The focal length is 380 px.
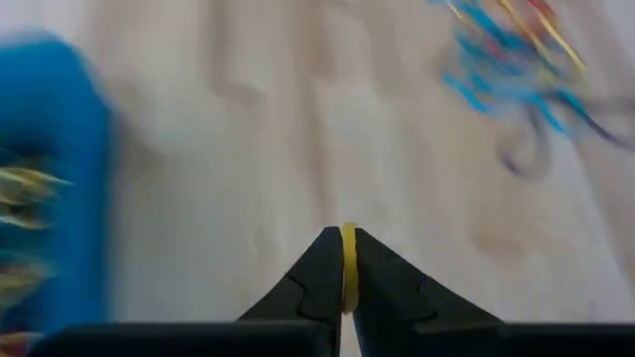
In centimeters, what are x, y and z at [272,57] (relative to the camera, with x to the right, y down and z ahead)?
(-3.6, -9.6, 30.2)

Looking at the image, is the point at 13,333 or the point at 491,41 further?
the point at 491,41

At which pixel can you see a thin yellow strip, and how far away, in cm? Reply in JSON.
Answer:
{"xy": [349, 245], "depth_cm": 9.3}

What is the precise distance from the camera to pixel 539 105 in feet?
0.930

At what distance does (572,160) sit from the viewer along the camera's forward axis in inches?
10.52

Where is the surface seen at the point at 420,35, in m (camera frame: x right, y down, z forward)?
(0.083, -0.116, 0.309)

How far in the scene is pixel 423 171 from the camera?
265 millimetres

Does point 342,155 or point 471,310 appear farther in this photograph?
point 342,155

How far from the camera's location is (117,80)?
295 millimetres

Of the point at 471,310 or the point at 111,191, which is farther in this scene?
the point at 111,191

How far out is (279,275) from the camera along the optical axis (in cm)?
24.0

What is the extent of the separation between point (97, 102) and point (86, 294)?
12.7 centimetres

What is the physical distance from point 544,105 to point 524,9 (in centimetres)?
9.3

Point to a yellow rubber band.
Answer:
[349,270]

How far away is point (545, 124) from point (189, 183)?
260 millimetres

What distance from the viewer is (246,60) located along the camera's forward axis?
301 millimetres

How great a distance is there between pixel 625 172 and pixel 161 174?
323 mm

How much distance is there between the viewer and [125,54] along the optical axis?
304mm

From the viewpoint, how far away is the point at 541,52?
0.987ft
